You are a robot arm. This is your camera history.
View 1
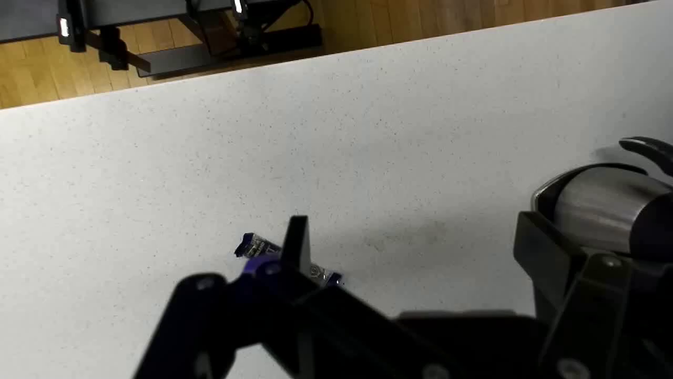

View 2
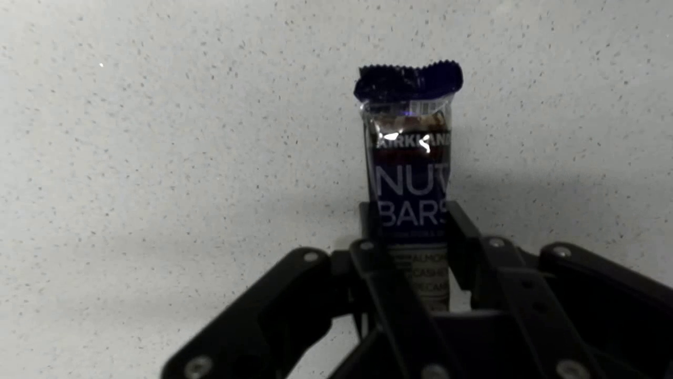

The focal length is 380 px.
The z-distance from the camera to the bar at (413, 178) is 0.145 metres.
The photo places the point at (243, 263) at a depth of 0.313 metres.
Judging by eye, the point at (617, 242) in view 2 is 0.314 metres from the camera.
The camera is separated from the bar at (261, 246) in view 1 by 0.572 metres.
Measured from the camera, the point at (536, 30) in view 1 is 0.590 metres away.
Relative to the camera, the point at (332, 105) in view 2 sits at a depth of 0.279 metres.
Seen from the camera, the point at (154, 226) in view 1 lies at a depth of 0.558 metres.
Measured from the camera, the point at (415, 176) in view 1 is 0.601 metres away.
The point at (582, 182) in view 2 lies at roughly 0.299 metres from the camera.
